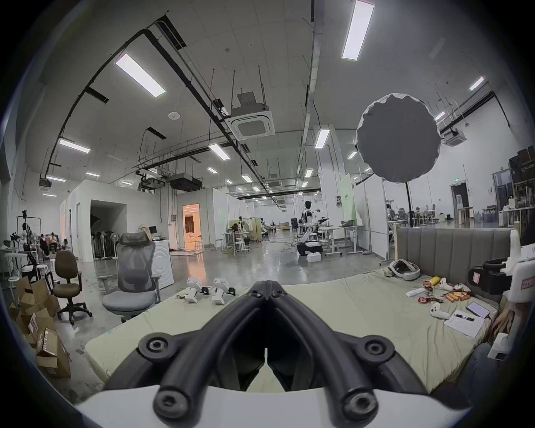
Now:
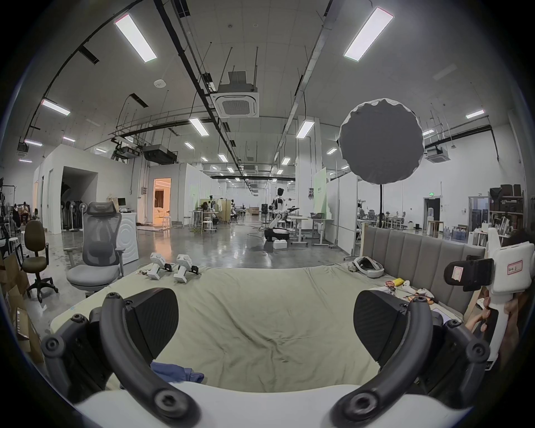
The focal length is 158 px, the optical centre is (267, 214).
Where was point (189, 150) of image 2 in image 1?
[213, 175]
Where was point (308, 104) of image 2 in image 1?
[319, 113]
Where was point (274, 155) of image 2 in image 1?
[296, 169]
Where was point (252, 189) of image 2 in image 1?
[279, 205]
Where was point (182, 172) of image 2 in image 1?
[209, 196]
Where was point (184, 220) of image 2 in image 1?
[217, 243]
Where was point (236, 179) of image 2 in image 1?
[263, 197]
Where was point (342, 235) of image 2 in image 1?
[375, 239]
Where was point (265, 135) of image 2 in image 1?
[284, 150]
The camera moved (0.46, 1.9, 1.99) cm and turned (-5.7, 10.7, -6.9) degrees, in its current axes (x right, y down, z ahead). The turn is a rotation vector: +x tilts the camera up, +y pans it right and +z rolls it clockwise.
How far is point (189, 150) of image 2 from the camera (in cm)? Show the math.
Match in image 1: (213, 175)
Lens distortion: too large to triangulate
Estimated depth ≈ 704.2 cm
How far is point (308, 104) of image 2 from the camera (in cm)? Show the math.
Match in image 1: (319, 113)
Lens distortion: too large to triangulate
Estimated depth ≈ 523.4 cm
